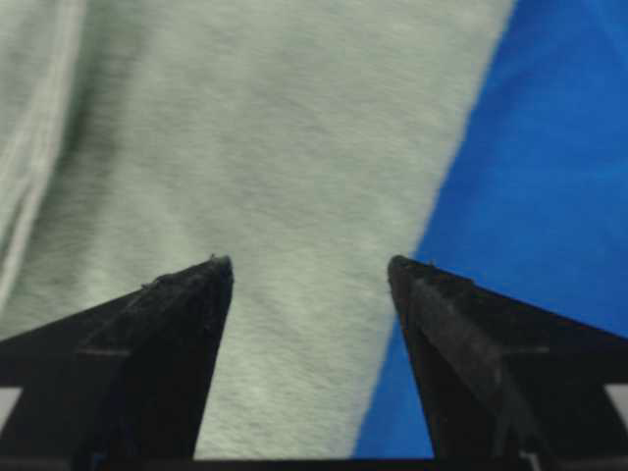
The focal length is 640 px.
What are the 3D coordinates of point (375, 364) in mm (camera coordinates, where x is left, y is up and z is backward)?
(-28, -52, -277)

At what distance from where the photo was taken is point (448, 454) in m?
0.114

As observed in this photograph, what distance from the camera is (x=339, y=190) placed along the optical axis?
262 mm

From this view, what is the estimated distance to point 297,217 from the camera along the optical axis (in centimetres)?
26.0

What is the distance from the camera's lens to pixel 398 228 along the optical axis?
0.887 feet

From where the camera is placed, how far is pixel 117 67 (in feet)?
0.884

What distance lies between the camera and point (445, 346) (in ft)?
0.363

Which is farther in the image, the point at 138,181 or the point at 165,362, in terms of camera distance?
the point at 138,181

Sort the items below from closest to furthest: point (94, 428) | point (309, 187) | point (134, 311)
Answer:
1. point (94, 428)
2. point (134, 311)
3. point (309, 187)

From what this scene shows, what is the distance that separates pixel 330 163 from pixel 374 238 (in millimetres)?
36

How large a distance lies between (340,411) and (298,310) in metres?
0.047

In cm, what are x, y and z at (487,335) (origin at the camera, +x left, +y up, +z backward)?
(-2.7, -1.4, -9.6)

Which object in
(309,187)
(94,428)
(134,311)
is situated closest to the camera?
(94,428)

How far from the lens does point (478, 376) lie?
0.310 ft

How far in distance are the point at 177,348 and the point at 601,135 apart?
0.866ft

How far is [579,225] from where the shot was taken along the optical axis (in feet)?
0.998

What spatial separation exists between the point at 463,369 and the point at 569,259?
22.6 cm

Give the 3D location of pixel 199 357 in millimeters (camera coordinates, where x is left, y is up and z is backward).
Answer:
(23, -23, -130)

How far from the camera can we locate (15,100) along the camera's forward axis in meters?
0.270

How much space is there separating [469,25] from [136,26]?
0.143 meters

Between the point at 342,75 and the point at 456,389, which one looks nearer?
the point at 456,389

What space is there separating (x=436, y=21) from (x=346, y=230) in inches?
3.87

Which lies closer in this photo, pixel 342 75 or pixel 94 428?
pixel 94 428
